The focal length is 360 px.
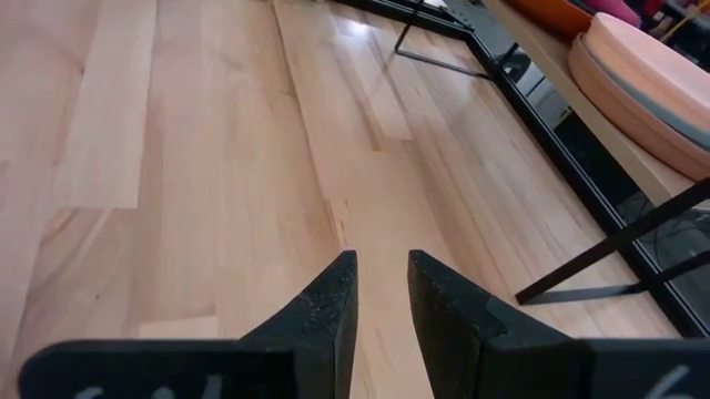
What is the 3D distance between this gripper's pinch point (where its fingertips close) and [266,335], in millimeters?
56

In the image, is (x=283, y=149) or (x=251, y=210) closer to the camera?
(x=251, y=210)

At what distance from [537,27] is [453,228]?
0.221 meters

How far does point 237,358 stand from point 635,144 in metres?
0.319

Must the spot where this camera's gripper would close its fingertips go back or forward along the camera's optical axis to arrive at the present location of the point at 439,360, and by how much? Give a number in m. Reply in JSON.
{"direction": "back", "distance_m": 0.029}

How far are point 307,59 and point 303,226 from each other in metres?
0.246

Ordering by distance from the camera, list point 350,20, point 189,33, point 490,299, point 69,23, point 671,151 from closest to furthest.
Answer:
1. point 490,299
2. point 671,151
3. point 69,23
4. point 189,33
5. point 350,20

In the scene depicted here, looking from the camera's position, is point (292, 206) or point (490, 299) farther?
point (292, 206)

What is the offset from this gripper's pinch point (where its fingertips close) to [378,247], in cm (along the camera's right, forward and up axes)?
(1.0, 19.3, -2.0)

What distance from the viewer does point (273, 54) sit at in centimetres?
41.4

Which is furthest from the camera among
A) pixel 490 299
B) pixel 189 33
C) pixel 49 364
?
pixel 189 33

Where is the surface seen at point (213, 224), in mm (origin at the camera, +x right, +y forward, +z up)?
(-99, 255, -16)

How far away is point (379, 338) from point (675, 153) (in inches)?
9.62

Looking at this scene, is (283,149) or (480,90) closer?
(283,149)

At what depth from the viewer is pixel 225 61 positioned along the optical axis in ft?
1.219

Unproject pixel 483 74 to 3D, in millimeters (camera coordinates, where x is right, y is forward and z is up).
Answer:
(229, 634, 226)

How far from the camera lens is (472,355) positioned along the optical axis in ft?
0.211

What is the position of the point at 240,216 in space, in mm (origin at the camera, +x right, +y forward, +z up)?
(-84, 267, -11)

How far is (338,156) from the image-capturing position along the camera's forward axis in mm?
352

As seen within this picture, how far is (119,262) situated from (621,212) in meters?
0.550

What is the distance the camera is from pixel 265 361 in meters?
0.036

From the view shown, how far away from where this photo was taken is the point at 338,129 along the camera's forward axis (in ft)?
1.237

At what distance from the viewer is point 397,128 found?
1.387 ft

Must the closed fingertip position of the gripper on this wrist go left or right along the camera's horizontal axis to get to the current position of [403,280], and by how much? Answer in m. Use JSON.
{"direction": "right", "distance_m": 0.030}

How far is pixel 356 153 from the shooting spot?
0.365 metres

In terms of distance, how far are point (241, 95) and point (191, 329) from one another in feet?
0.746

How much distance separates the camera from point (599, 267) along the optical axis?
0.415m
